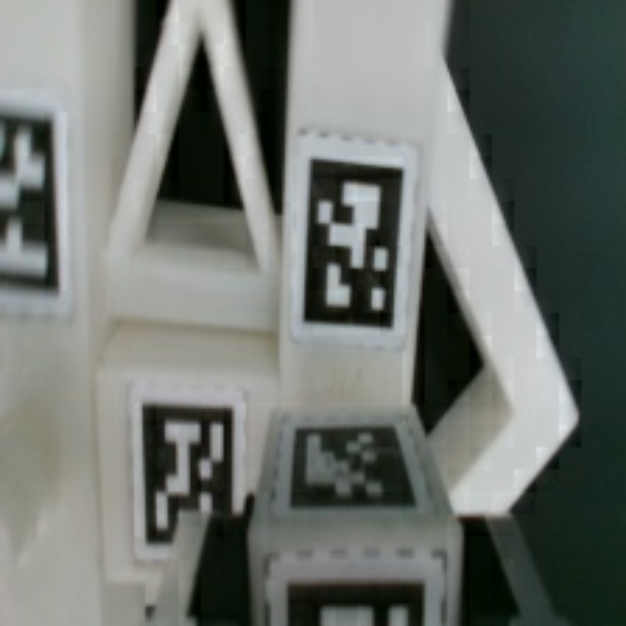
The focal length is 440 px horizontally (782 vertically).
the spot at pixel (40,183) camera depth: 3.4in
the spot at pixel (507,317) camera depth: 4.6in
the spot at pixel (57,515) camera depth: 3.8in
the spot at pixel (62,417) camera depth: 3.7in
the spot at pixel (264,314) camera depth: 3.9in
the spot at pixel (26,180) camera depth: 3.4in
